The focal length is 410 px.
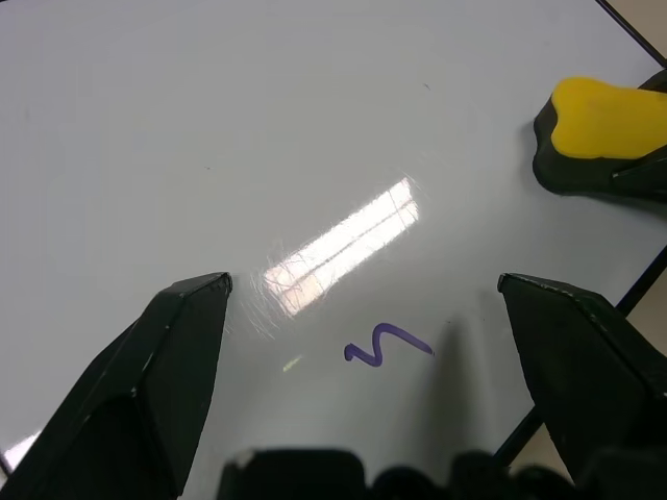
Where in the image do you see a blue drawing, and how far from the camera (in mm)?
(377, 343), 111 mm

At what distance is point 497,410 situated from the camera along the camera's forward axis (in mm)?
109

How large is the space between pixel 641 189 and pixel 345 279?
10.3cm

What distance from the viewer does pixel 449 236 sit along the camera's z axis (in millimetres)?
126

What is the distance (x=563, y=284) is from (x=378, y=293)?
4.7 centimetres

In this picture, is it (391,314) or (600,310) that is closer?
(600,310)

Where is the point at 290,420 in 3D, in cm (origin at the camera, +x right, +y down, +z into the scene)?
(-1.1, 4.1, 10.1)

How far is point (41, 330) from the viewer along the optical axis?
0.10 meters

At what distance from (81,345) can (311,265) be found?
6.0 centimetres

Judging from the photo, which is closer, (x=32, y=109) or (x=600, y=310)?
(x=600, y=310)

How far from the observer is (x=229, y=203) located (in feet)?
0.39

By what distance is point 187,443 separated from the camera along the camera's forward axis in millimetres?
72

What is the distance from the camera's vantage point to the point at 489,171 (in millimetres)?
139

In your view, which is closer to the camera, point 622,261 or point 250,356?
point 250,356

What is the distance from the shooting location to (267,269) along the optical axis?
113mm

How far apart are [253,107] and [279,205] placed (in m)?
0.04

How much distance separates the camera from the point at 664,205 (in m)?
0.15

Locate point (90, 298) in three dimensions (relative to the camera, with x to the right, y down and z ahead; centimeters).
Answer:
(-6.1, 1.2, 10.2)
